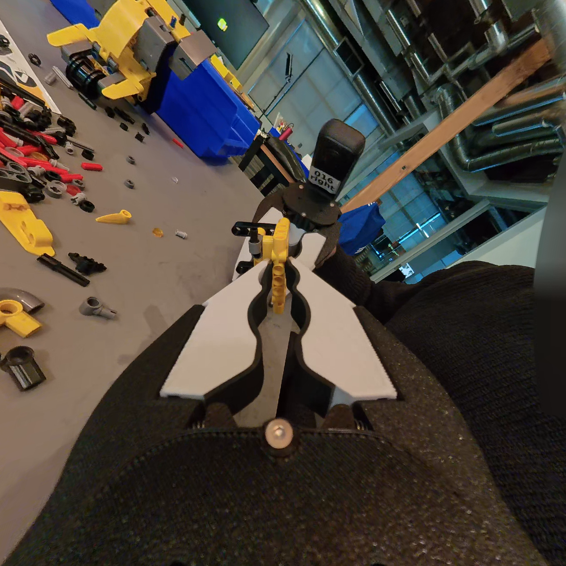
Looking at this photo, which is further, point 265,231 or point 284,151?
point 284,151

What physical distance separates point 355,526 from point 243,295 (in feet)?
0.249

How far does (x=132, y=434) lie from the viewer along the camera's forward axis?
55 millimetres

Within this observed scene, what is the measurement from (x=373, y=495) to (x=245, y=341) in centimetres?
5.0

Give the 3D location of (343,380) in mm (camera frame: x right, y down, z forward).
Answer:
(17, 28, 67)

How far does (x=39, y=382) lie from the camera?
0.303 feet

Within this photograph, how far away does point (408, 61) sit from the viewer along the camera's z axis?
3477 mm

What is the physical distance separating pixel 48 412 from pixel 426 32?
4.940 m

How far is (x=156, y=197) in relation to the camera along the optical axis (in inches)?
9.39

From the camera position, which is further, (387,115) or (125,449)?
(387,115)

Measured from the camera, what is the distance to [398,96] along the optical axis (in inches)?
164.96

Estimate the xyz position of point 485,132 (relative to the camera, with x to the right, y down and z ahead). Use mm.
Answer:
(2442, -1816, 2866)

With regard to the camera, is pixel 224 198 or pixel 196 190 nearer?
pixel 196 190

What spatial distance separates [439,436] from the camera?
5.5 centimetres

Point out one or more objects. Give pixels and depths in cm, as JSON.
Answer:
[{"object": "desk", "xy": [183, 275], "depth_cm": 19.9}, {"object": "yellow beam assembly", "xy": [277, 263], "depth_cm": 13.2}]

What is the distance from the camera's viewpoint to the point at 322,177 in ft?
0.896

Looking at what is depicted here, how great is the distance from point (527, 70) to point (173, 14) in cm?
325.7

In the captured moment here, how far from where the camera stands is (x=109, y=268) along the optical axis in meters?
0.151
